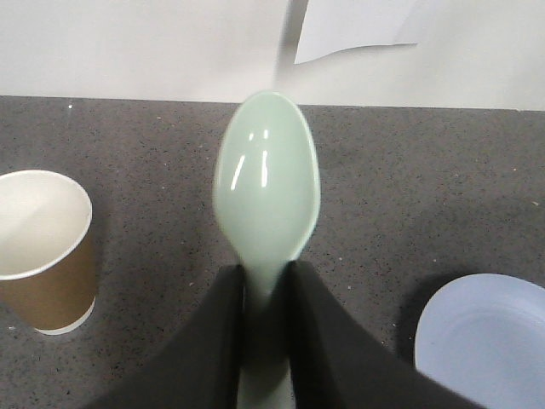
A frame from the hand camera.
distant one of the mint spoon at 265,175, point 322,335: mint spoon at 265,175
point 475,73 observed depth (mm): 608
point 497,158 / the mint spoon at 265,175 distance (mm): 575
depth at point 504,385 (mm): 378
point 497,158 distance from viewpoint (mm): 597
point 301,397 observed depth (mm): 94
